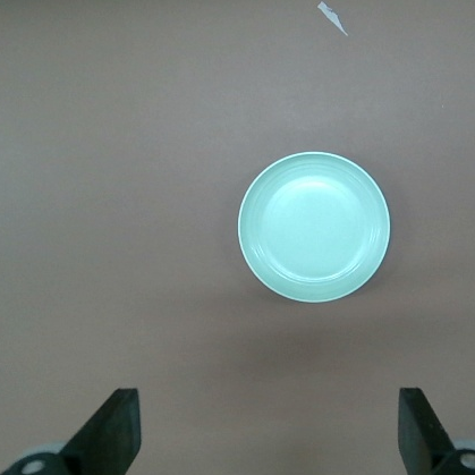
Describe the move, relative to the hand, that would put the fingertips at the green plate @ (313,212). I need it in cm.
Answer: The move is 3.0 centimetres right, 5.0 centimetres up and 43.0 centimetres forward.
